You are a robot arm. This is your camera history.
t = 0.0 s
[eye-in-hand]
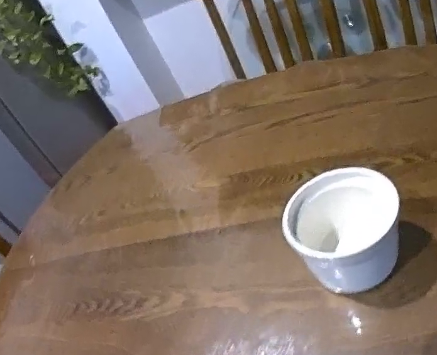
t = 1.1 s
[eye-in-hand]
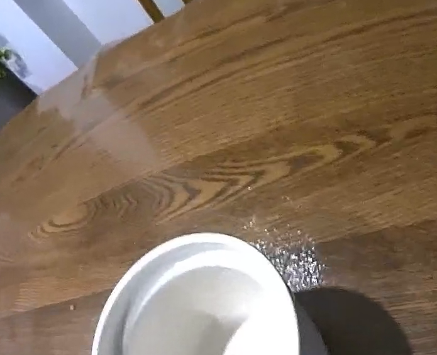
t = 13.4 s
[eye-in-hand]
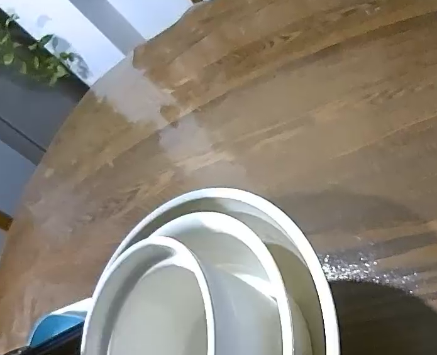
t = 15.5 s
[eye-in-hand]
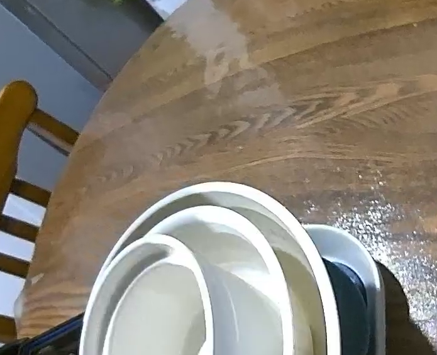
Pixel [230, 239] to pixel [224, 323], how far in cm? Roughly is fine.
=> 4
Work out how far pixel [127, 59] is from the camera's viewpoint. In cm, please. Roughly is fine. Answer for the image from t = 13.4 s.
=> 71
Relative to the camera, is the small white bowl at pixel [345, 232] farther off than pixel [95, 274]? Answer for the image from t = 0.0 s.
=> No.
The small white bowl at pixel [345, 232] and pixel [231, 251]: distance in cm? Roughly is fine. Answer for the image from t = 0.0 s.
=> 12
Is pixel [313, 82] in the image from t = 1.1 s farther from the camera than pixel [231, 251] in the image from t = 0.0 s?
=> No.
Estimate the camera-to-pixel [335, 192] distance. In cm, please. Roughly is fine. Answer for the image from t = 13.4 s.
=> 23
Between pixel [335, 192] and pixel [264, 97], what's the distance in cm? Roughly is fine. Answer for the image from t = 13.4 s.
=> 14
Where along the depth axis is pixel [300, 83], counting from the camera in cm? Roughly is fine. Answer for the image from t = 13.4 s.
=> 32
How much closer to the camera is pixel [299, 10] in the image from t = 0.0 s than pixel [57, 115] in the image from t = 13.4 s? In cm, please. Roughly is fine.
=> 21
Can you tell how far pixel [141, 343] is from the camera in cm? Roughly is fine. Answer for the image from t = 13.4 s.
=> 16
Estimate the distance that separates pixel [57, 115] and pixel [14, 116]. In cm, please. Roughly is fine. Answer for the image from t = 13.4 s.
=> 20
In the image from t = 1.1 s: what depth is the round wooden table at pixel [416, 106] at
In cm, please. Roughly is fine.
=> 20
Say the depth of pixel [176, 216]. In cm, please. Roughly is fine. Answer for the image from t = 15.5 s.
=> 17
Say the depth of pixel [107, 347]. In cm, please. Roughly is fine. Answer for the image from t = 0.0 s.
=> 35
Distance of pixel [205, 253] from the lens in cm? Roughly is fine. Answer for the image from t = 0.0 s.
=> 38
